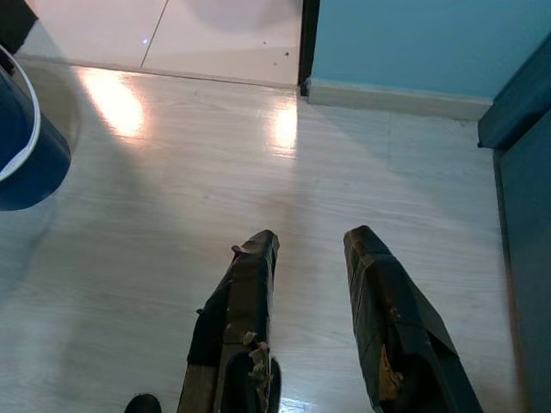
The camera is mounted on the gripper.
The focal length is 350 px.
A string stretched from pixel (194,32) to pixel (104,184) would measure 48.3 cm.
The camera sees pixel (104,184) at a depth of 77.0 cm.
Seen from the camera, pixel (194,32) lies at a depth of 94.3 cm.
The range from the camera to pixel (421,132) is 81.3 cm.
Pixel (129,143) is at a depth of 80.7 cm.
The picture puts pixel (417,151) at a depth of 79.3 cm.
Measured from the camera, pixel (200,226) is 72.1 cm away.
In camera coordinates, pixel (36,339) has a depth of 64.4 cm.
